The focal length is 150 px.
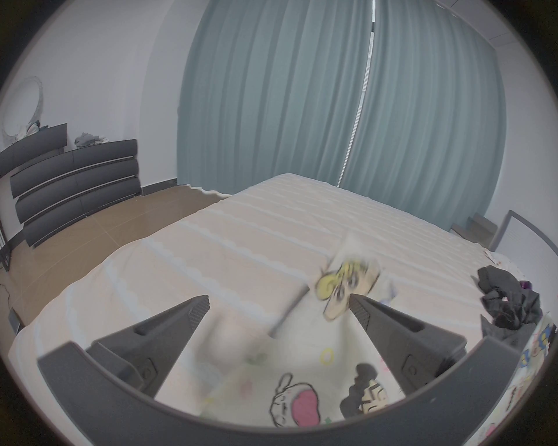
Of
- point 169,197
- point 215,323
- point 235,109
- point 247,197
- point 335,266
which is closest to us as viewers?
point 215,323

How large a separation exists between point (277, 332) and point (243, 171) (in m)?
1.370

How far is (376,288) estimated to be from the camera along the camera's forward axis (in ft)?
0.634

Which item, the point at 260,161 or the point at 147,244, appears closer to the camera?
the point at 147,244

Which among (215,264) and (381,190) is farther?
(381,190)

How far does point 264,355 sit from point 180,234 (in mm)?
217

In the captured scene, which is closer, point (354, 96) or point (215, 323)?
point (215, 323)

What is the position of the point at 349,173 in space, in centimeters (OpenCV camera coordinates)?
(52.9, -37.1, 102.9)

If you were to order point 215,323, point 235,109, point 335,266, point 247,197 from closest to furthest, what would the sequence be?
1. point 215,323
2. point 335,266
3. point 247,197
4. point 235,109

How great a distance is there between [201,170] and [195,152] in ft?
0.642

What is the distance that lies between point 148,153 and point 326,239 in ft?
5.681

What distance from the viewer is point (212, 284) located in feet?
0.520

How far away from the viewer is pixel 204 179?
4.827 feet

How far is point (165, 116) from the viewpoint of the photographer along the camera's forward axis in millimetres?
1067

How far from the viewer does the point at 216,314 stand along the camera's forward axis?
0.129 meters

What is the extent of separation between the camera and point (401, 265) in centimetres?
25.7

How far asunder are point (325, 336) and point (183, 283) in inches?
6.48

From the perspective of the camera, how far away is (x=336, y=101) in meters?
0.851

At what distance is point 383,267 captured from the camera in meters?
0.243

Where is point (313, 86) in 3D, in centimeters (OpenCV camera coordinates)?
(25.8, -100.1, 84.9)

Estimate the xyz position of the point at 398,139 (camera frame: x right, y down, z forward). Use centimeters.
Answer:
(87.3, -60.8, 82.6)

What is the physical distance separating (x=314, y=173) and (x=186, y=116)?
4.610 feet

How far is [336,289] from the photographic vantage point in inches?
7.26
